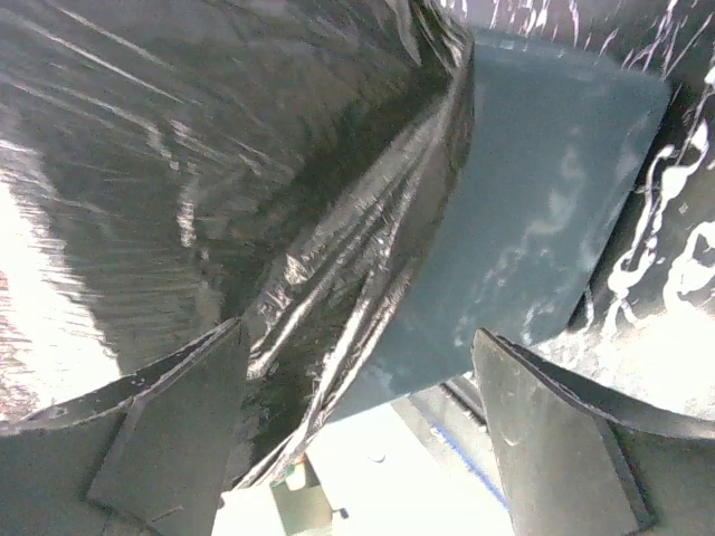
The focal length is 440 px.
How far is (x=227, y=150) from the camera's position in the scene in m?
0.14

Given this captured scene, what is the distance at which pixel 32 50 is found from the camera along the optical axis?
4.33 inches

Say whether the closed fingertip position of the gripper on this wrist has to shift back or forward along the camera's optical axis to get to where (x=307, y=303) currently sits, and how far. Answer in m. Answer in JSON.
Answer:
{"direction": "forward", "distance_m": 0.027}

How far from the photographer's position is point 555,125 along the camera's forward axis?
0.777 ft

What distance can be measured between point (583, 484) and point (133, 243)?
0.14 metres

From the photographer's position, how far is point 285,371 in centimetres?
18.9

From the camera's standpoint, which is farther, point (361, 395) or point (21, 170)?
point (361, 395)

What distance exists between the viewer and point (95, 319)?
0.14 metres

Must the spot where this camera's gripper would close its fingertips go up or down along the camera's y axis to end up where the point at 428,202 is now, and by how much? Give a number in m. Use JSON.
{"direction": "up", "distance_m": 0.047}

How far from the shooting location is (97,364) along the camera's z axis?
15.3 cm

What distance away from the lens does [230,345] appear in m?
0.12

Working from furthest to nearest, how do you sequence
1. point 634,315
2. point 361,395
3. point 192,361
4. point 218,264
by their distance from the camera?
1. point 634,315
2. point 361,395
3. point 218,264
4. point 192,361

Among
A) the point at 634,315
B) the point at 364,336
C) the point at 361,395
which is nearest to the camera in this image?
the point at 364,336

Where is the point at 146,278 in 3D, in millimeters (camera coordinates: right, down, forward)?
(-72, 2, 146)

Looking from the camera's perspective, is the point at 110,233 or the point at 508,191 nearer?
the point at 110,233

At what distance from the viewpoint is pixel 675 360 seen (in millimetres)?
292

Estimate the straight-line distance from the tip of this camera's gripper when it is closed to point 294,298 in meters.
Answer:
0.04

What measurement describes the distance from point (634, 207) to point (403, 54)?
0.781 ft

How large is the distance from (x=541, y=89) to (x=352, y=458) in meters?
0.82

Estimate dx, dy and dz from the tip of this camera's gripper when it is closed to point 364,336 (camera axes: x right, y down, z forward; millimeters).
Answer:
(3, 8, 42)

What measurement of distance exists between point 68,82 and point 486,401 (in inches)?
5.70

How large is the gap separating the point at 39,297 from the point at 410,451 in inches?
23.59

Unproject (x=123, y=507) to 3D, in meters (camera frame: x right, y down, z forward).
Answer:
(-0.038, 0.037, 0.068)

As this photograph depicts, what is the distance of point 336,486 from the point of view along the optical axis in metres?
1.01

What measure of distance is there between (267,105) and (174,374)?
9.1 cm

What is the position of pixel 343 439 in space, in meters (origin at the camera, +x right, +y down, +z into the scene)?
(-0.039, 0.353, 0.925)
